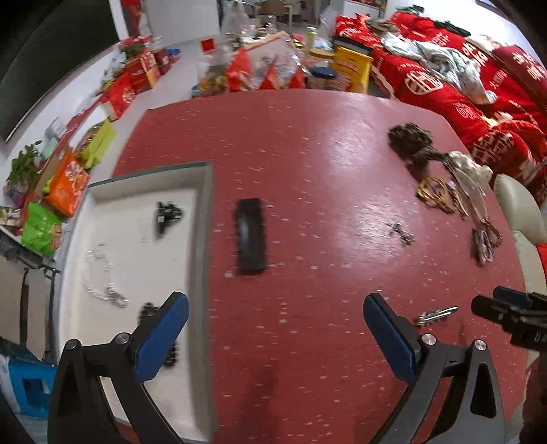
How far does the camera sit from the silver hair clip @ (436, 314)?
1) 6.8 in
2) 3.1 in
1
Can I get the width of the black comb clip @ (251, 239)?
1.2 in.
Give the depth of the grey-rimmed white tray relative to the camera.
1) 3.7 in
2) 16.7 in
3) 35.5 in
4) 7.9 in
4
How far away does the black comb clip @ (251, 239) sit from the point where this was shot?
1) 16.9 in
2) 4.2 in
3) 8.4 in
3
Measure the black comb clip @ (251, 239) to the silver hair clip @ (436, 314), straight line.
1) 8.8 in
2) 4.0 in
3) 6.0 in
4) 2.7 in
1
